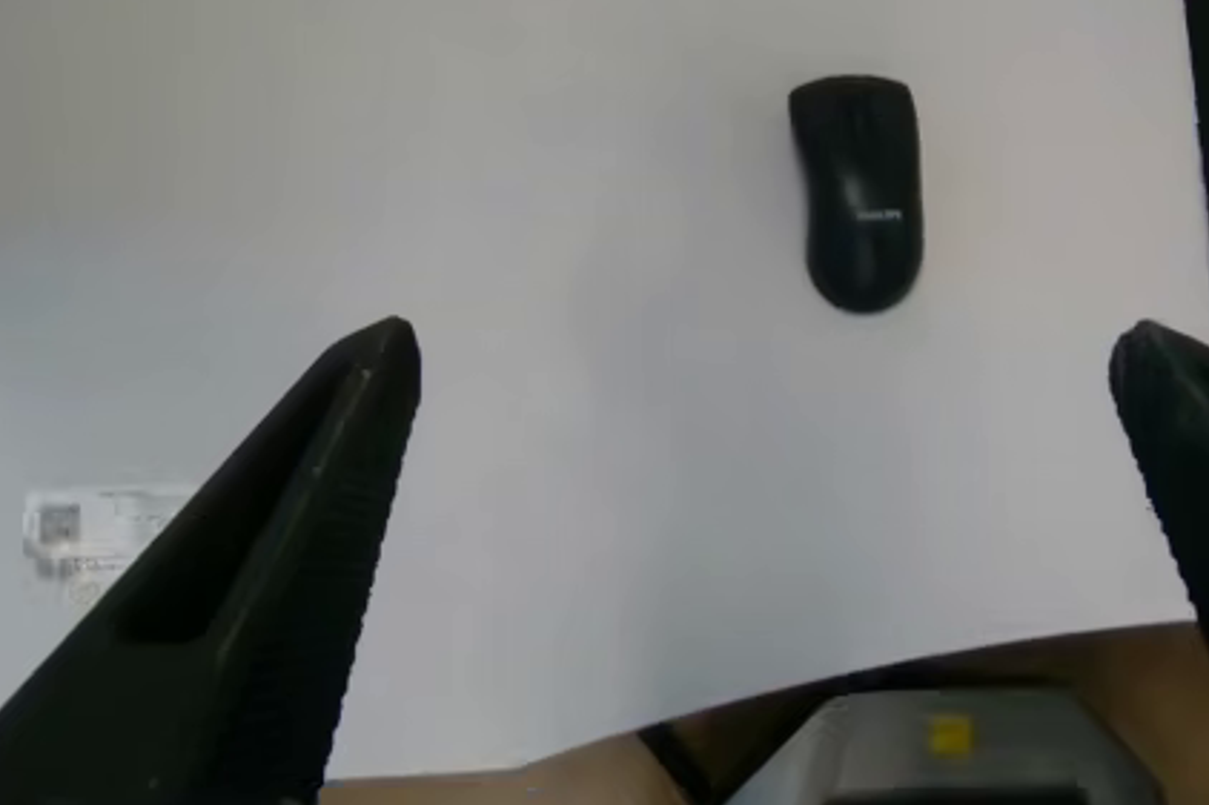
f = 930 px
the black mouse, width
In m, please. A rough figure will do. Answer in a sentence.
The span of the black mouse from edge to edge is 0.05 meters.
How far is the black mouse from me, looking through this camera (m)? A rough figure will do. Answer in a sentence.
Seen from the camera, the black mouse lies at a depth of 0.42 meters.
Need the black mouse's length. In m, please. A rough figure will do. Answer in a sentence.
The longest side of the black mouse is approximately 0.11 meters.
